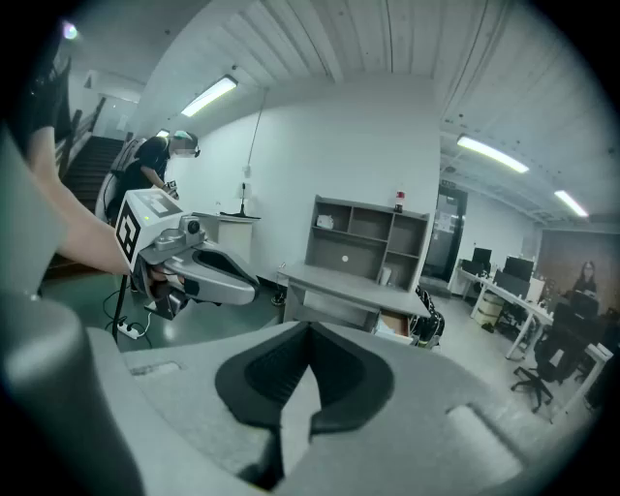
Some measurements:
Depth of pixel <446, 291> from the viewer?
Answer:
That's 2756 millimetres.
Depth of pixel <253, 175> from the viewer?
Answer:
That's 1565 millimetres.
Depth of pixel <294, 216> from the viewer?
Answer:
That's 1413 millimetres.
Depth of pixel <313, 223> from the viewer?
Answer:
That's 1219 millimetres.
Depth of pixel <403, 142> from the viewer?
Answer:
That's 986 millimetres.
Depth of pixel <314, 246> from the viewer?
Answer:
That's 1348 millimetres.
